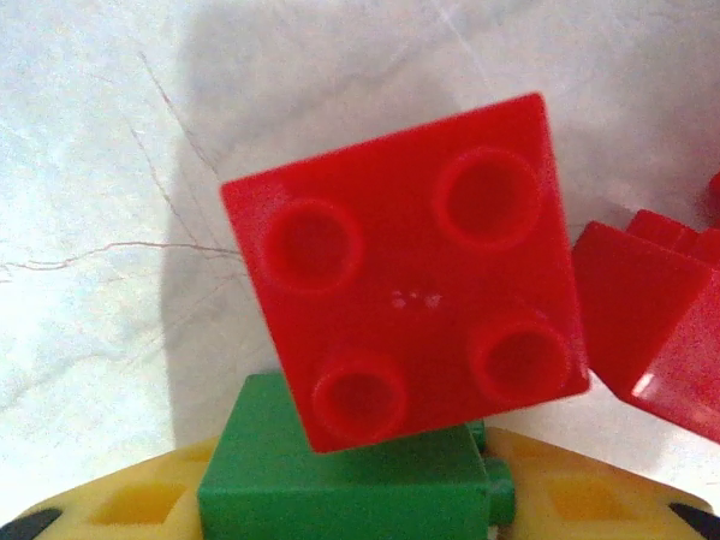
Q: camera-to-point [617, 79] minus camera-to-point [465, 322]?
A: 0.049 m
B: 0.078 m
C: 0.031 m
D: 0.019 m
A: C
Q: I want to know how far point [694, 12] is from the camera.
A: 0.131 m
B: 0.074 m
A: B
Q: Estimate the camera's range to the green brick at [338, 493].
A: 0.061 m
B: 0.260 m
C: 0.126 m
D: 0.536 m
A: A
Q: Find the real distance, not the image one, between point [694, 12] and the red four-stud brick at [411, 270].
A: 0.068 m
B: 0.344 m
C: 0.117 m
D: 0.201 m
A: A
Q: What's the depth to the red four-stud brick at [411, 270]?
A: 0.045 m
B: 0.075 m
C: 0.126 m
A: A
